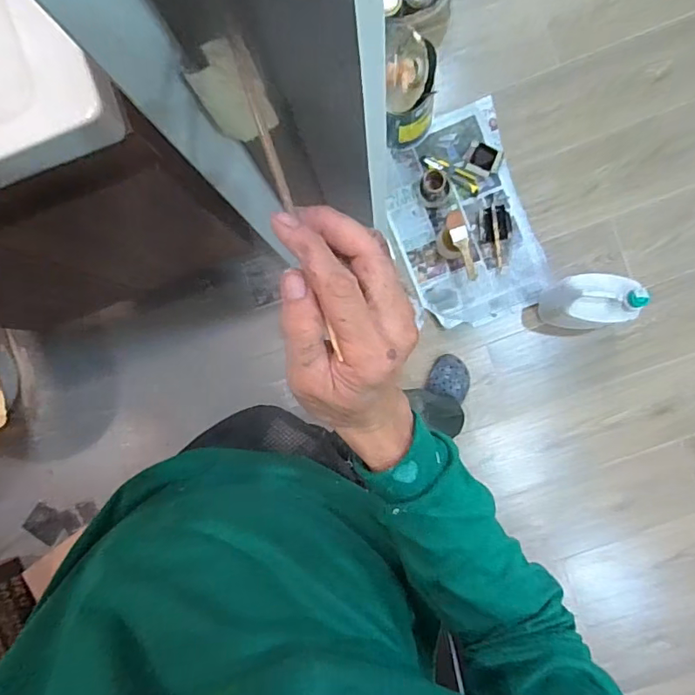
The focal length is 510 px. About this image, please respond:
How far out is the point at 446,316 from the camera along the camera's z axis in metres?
1.322

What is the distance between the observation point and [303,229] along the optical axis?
0.834 feet

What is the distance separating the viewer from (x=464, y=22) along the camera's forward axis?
139.4 centimetres

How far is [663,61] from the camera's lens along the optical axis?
1.250 m

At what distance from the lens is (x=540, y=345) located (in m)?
1.315

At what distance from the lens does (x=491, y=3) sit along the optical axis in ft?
4.556

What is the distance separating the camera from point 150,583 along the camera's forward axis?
0.305m

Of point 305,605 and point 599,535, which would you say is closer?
point 305,605

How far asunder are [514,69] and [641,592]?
143.7cm

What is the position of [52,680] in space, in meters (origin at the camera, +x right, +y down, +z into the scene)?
(-0.159, 0.181, 0.266)

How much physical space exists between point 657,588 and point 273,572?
55.20 inches

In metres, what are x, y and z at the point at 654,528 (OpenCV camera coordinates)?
(0.819, 0.485, 1.296)

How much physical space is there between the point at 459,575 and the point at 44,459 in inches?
56.69

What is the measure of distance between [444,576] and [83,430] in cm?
136.3

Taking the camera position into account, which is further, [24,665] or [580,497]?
[580,497]

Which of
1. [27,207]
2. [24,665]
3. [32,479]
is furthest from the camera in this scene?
[32,479]

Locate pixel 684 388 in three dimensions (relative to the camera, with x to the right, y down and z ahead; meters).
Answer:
(0.893, 0.114, 1.315)

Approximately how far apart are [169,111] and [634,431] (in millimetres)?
1354

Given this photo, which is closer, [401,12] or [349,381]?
[349,381]

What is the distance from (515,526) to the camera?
1349mm

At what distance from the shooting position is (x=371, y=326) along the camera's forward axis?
0.260 m

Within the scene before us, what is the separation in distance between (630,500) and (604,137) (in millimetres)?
933

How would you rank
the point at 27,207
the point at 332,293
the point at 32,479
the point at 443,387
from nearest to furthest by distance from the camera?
1. the point at 332,293
2. the point at 27,207
3. the point at 443,387
4. the point at 32,479
